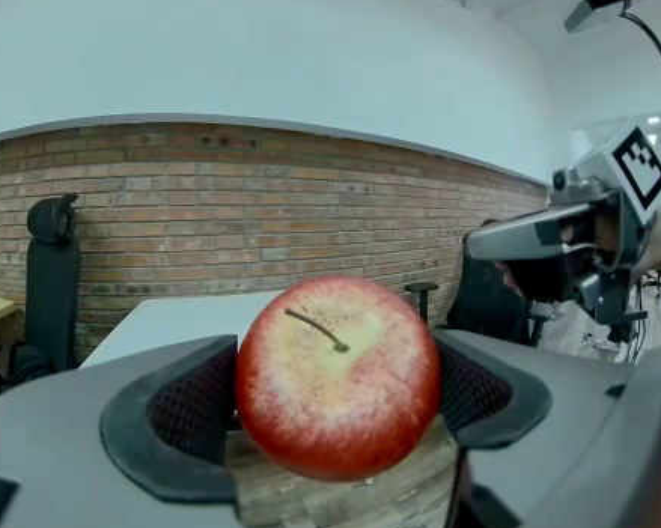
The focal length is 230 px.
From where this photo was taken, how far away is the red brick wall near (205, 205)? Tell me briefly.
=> Depth: 782 millimetres.
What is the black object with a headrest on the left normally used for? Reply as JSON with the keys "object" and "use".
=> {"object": "office chair", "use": "sitting on"}
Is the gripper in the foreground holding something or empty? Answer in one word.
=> Holding
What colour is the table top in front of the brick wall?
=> White
